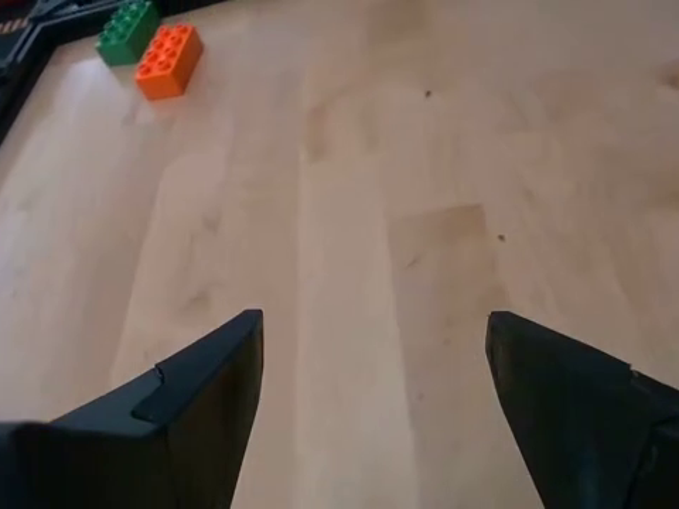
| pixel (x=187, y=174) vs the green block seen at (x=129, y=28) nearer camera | pixel (x=187, y=174) |
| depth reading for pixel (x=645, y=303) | 18.3 cm |
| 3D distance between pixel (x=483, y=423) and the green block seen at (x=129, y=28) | 40.6 cm |
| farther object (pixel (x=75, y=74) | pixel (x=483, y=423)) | pixel (x=75, y=74) |
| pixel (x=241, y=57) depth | 35.5 cm |
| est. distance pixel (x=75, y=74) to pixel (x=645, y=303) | 45.2 cm |
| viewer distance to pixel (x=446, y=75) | 28.9 cm |
